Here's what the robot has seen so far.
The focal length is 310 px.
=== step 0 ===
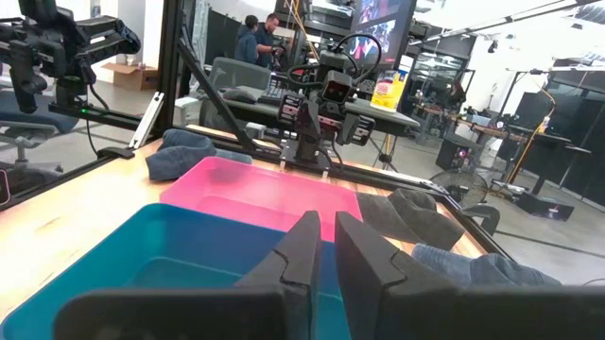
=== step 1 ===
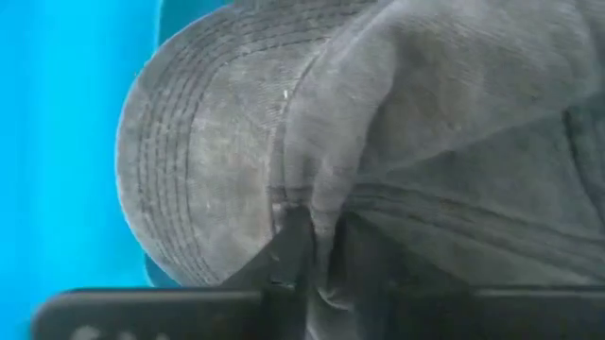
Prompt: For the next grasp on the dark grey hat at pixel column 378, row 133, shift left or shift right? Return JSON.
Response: {"result": "right"}

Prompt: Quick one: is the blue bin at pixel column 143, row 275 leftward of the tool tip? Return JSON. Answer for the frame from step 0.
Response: {"result": true}

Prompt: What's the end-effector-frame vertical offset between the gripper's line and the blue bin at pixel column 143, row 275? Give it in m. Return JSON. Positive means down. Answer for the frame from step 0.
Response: {"down_m": 0.168}

